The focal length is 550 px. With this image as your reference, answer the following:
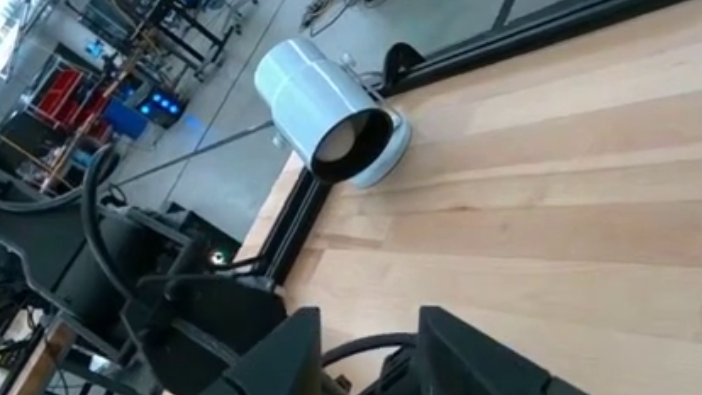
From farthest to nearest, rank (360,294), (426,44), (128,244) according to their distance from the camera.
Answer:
(426,44) → (360,294) → (128,244)

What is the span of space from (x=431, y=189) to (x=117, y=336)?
0.37 meters

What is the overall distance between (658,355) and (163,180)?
5118 millimetres

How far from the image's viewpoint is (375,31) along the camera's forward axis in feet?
11.46

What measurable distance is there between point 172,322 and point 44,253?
138 millimetres

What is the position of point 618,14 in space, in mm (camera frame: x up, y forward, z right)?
(162, 515, 237)

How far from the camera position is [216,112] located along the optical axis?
4868mm

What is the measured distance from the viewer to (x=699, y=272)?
335 mm

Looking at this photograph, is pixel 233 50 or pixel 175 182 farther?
pixel 233 50

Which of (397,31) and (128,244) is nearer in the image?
(128,244)

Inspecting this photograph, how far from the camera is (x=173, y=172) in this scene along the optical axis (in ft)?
16.55

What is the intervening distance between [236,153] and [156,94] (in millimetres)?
1476

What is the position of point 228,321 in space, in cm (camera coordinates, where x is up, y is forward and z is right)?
(-5.7, 24.9, -5.7)

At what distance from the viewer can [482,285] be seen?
0.46 meters

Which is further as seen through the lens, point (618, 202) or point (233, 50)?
point (233, 50)

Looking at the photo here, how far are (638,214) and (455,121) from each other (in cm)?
27.0

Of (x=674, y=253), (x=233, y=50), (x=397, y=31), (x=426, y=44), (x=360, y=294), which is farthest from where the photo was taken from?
(x=233, y=50)

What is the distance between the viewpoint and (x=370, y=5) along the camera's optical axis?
383.3 centimetres

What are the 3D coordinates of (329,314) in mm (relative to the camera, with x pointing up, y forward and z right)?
(-128, 597, -24)

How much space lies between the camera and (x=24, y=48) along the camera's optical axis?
458.5cm

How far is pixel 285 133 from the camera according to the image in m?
0.64

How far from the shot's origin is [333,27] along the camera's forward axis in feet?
13.71

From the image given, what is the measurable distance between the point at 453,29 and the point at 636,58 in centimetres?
237.4
